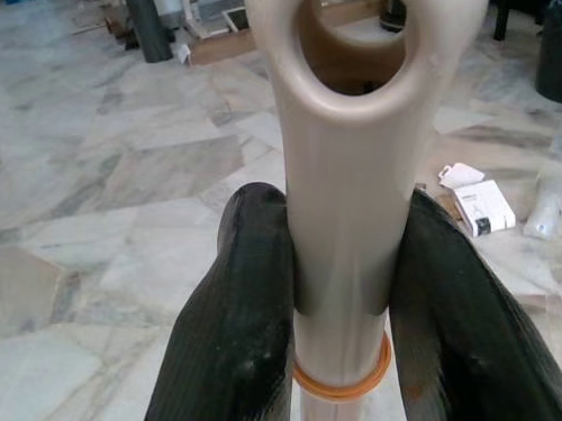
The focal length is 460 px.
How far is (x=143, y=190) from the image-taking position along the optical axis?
140.6 centimetres

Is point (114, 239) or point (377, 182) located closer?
point (377, 182)

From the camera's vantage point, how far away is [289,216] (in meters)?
0.079

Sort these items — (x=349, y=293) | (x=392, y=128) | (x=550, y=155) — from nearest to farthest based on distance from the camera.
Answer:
(x=392, y=128), (x=349, y=293), (x=550, y=155)

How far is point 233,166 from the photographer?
1.424 m

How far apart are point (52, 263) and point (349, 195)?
1.324 meters

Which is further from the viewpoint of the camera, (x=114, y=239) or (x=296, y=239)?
(x=114, y=239)

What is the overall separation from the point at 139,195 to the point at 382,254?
137.7 cm

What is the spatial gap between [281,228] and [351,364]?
4.1 cm

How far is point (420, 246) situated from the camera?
7.8cm

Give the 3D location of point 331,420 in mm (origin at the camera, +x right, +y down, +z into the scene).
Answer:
(14, 57, 127)

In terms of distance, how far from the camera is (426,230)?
8.1 cm

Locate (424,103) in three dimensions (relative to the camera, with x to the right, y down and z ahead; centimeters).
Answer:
(1.9, -1.5, 6.1)

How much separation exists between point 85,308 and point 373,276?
115.1cm

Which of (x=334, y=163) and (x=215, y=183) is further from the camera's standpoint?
(x=215, y=183)

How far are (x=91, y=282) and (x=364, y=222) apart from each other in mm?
1206

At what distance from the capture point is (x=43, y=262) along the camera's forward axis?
1.247m

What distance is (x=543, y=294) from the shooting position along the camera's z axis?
947mm

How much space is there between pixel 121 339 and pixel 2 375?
0.812 ft

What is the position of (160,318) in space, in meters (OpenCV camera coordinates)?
(-0.269, 0.240, 1.060)

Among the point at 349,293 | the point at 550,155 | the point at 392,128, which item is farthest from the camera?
the point at 550,155

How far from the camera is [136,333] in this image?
1.040m

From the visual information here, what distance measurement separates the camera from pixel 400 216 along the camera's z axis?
0.249ft
